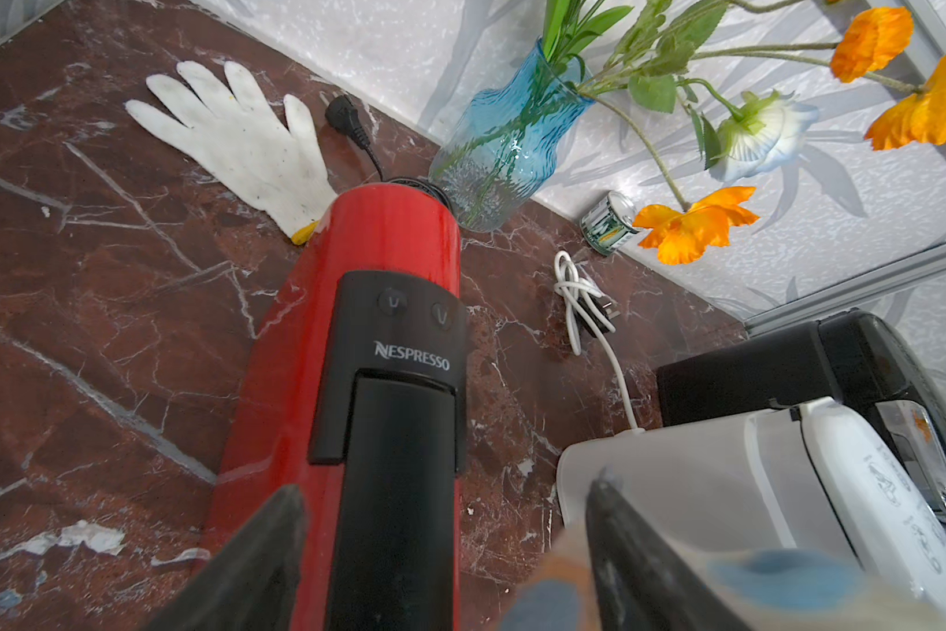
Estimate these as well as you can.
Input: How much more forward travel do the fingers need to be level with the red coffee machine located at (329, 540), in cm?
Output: roughly 1.1 centimetres
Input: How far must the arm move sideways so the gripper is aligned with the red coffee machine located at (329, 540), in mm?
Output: left 36 millimetres
